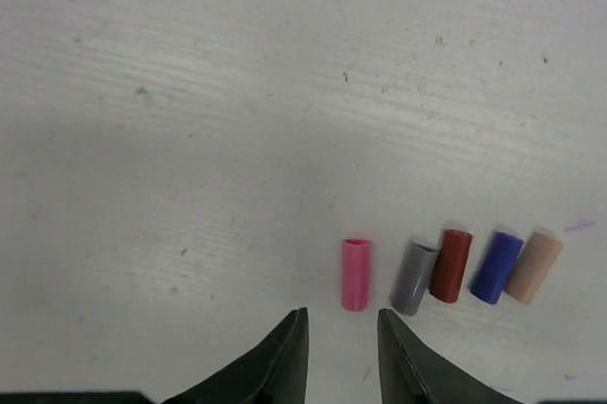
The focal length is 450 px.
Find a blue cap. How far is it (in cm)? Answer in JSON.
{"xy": [500, 258], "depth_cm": 18.9}
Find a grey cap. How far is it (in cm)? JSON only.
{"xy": [420, 257], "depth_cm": 19.0}
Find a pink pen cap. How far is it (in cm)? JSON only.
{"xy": [354, 247], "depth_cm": 19.0}
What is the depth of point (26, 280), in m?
0.203
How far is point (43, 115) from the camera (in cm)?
18.9
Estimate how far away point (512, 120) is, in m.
0.185
